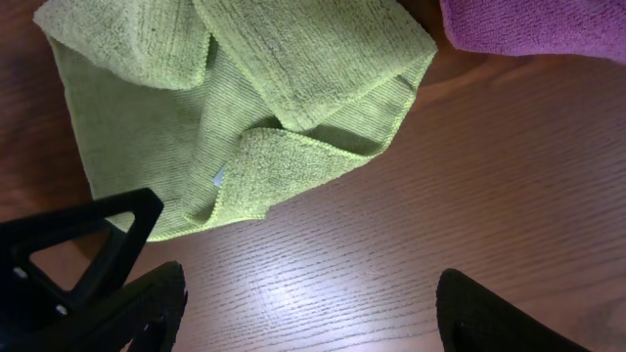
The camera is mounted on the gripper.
fingertips to the purple cloth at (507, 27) under 8 centimeters? Answer in JSON.
=> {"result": false}
Forward gap along the gripper's pointing direction between gripper tips and the small white tag (centimetres)? Answer in JSON.
=> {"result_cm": 12.1}
What side-to-side motion aligns the claw with the small white tag (centimetres)? Answer in JSON. Count left as positive.
=> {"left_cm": 6.2}
